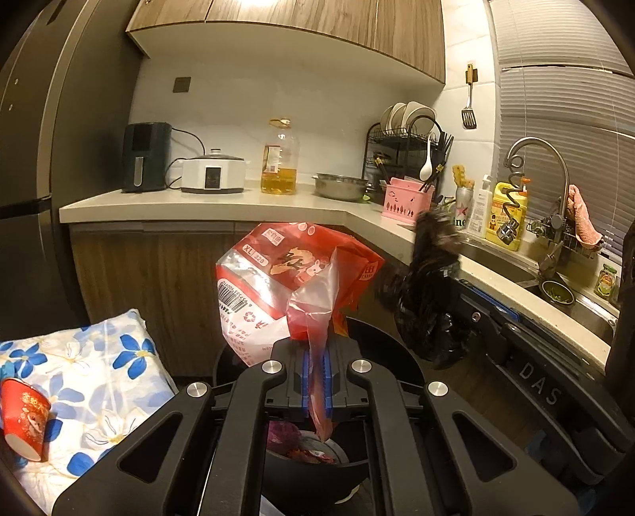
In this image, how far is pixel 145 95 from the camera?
800mm

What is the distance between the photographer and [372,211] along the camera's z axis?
33.76 inches

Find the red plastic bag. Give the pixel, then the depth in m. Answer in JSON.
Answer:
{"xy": [294, 278], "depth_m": 0.114}

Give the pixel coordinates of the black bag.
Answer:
(431, 286)

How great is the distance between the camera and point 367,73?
1022 millimetres

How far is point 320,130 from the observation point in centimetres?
116.7

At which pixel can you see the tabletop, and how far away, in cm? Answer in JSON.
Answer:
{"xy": [238, 203], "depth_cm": 67.4}

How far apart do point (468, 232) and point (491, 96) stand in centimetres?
62.3

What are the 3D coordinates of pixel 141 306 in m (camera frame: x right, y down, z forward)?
(-0.588, 0.157, 0.663)

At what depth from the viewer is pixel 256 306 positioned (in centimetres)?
11.4

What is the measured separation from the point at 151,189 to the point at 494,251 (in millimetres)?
1301

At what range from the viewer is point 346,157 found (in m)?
1.262

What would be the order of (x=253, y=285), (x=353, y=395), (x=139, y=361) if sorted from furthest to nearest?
(x=139, y=361) > (x=253, y=285) > (x=353, y=395)

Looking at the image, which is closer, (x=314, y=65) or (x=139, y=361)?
(x=139, y=361)

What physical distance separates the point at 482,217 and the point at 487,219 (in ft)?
0.071

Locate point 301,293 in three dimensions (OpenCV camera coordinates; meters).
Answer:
(-0.005, 0.013, 0.090)

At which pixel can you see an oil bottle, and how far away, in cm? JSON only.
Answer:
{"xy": [279, 159], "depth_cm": 95.4}

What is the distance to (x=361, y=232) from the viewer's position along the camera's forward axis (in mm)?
645

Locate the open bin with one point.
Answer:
(310, 472)

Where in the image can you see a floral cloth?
(99,377)

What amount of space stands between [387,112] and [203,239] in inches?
39.55

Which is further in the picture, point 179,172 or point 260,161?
point 260,161

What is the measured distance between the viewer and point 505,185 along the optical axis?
658 mm
